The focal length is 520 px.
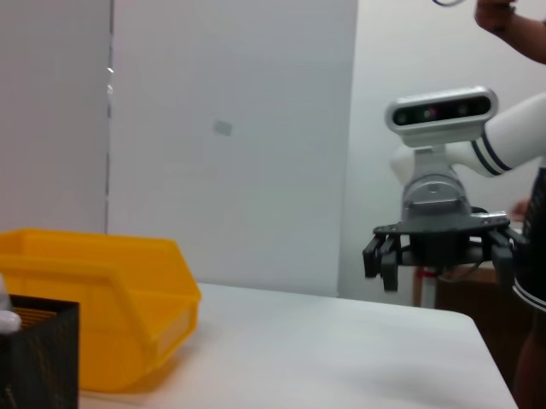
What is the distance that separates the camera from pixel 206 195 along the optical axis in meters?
0.89

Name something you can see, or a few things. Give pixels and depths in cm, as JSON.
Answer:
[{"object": "bin", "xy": [120, 316], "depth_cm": 44.5}]

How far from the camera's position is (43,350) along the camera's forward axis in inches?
12.89

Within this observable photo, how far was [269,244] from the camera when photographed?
0.87 meters

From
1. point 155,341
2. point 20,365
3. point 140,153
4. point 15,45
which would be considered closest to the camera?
point 20,365

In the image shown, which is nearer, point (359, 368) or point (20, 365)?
point (20, 365)

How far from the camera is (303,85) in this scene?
2.748ft

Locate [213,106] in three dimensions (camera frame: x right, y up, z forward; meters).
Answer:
(-0.090, 0.169, 0.870)

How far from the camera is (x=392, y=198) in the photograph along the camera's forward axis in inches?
98.78

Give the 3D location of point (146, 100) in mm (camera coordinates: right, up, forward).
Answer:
(-207, 183, 893)

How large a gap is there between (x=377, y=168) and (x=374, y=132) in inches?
6.75

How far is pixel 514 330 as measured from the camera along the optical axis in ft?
6.88

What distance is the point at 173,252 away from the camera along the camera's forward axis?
57.1 cm

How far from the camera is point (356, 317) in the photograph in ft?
2.43

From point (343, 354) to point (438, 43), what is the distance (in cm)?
205.5

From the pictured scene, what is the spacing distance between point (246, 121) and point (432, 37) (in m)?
1.77

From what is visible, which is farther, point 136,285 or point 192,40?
point 192,40

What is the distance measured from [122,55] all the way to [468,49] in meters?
1.85
